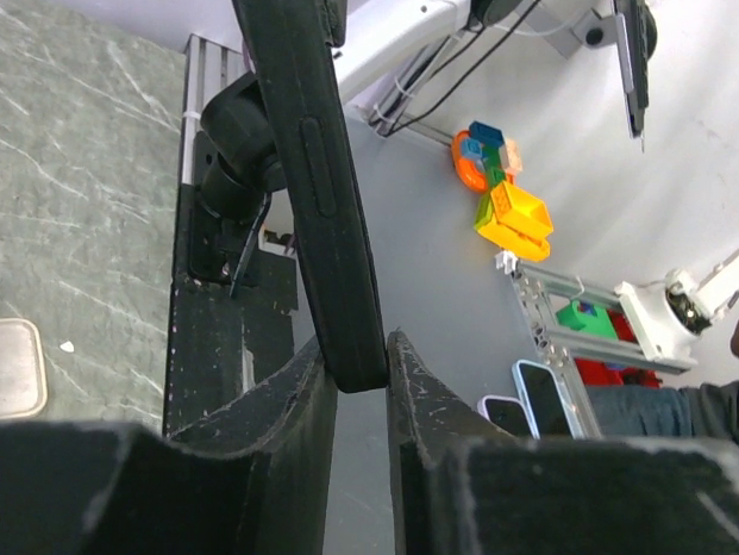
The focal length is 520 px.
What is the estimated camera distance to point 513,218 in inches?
31.91

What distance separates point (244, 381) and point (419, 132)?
594mm

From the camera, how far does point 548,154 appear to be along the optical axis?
1.25 meters

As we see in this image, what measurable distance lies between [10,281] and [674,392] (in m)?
1.06

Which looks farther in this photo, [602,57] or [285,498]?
[602,57]

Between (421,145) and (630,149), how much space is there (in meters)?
0.74

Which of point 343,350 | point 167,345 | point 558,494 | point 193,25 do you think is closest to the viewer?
point 558,494

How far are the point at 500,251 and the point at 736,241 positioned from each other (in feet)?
4.83

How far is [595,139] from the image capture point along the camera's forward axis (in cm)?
124.6

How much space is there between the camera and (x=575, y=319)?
838 millimetres

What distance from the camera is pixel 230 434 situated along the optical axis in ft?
0.24

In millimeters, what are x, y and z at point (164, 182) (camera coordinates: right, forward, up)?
(-210, 534, 98)

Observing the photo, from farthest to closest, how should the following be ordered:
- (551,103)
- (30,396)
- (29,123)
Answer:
(551,103) → (29,123) → (30,396)

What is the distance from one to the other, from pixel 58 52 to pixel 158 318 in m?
0.33

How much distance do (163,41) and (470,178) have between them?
0.51 m

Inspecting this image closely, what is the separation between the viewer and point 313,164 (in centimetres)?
9.0

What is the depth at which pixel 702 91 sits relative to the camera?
1.18 meters

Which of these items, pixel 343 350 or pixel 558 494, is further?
pixel 343 350

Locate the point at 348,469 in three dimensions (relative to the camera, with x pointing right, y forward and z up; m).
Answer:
(-0.019, 0.465, -0.174)

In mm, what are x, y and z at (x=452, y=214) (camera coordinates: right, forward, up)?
(132, 810, 99)

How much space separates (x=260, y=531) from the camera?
2.40 inches

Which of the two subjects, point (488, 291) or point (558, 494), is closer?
point (558, 494)

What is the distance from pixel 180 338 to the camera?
0.45 metres
